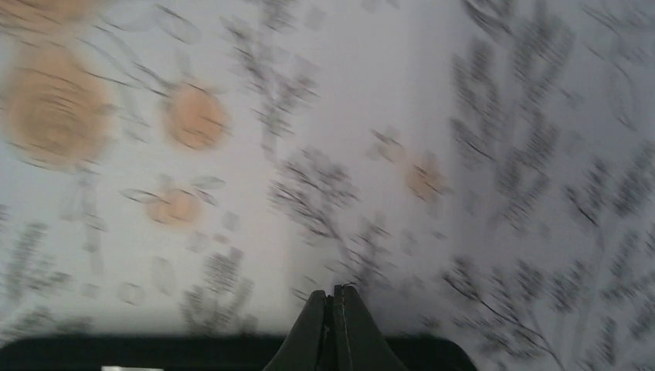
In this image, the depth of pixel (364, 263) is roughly 4.1 inches.
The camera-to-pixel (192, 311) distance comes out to 4.1 inches.
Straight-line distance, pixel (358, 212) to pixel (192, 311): 2.4 inches.
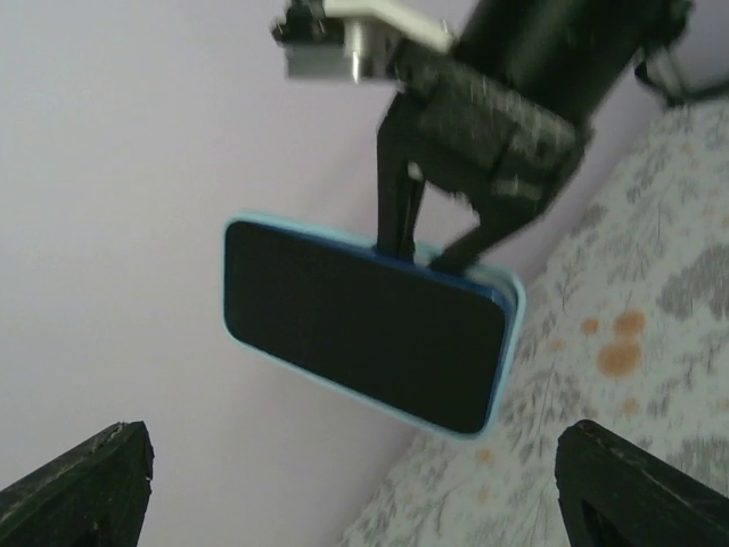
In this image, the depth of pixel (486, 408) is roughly 7.9 inches.
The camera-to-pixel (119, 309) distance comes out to 16.7 inches.
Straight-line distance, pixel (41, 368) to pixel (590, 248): 22.9 inches.
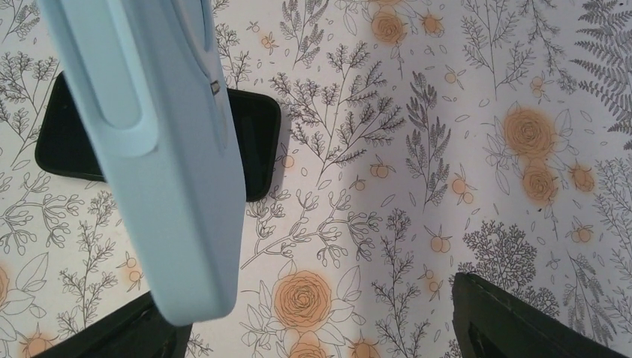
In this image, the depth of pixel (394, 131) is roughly 9.7 inches.
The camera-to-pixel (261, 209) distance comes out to 8.8 inches.
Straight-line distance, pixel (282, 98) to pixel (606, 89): 10.9 inches.
